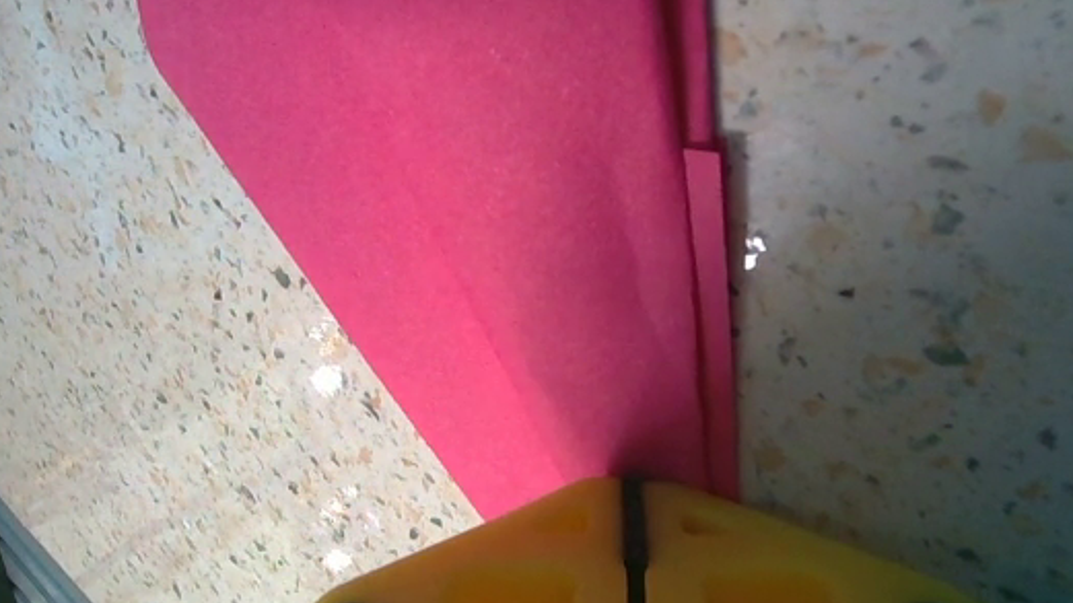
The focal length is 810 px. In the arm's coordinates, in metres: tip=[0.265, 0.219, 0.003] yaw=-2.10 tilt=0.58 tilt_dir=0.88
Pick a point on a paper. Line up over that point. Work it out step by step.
Paper: pixel (410, 9)
Spot straight below the gripper: (643, 517)
Gap right in the image ≈ -0.025 m
Gap up in the image ≈ 0.057 m
Image right, in the arm's axes = (cos(yaw), sin(yaw)) = (cos(-2.10), sin(-2.10)) = (-0.505, -0.863)
Image up, in the arm's axes = (-sin(yaw), cos(yaw)) = (0.863, -0.505)
Move = gap right * image right + gap up * image up = -0.025 * (-0.505, -0.863) + 0.057 * (0.863, -0.505) = (0.062, -0.007) m
Goal = tip + move = (0.265, 0.219) + (0.062, -0.007) = (0.327, 0.212) m
Length of the move = sqrt(0.062^2 + (-0.007)^2) = 0.062 m
Lined up to begin with (within 0.02 m)? 0.062 >= 0.02, so no
